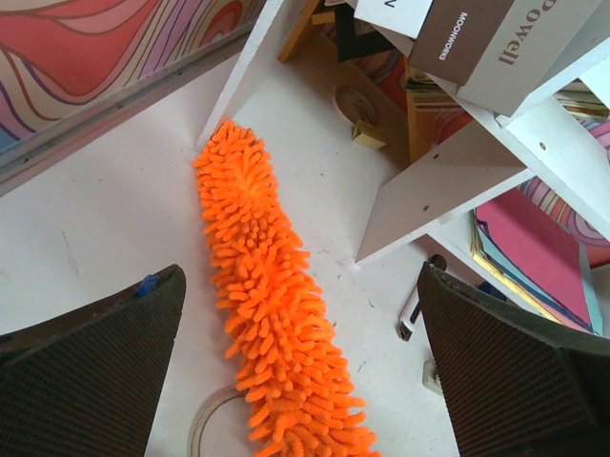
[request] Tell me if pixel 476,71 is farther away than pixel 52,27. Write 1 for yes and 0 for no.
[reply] 0
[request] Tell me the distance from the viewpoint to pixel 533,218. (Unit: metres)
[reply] 0.509
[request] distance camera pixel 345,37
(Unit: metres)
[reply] 0.477
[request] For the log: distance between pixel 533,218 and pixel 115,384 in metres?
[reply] 0.551
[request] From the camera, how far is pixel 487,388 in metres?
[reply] 0.092
